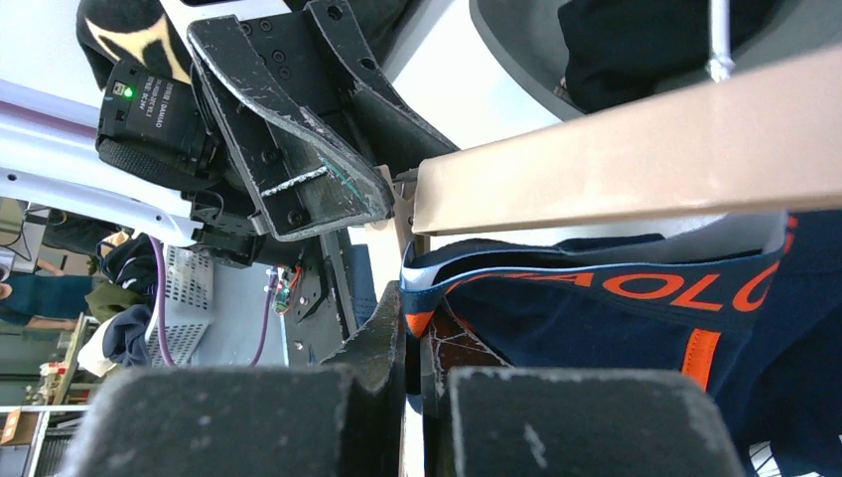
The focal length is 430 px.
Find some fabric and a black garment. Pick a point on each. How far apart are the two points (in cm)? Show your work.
Fabric: pixel (124, 338), depth ≈ 70.8 cm
Black garment: pixel (638, 40), depth ≈ 23.8 cm
Difference across the image ≈ 67.1 cm
Depth difference = 70.8 - 23.8 = 47.0 cm
Total distance = sqrt(difference across the image^2 + depth difference^2) = sqrt(67.1^2 + 47.0^2) = 81.9 cm
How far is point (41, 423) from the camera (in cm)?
315.0
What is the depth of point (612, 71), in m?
0.242
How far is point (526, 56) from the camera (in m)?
0.303
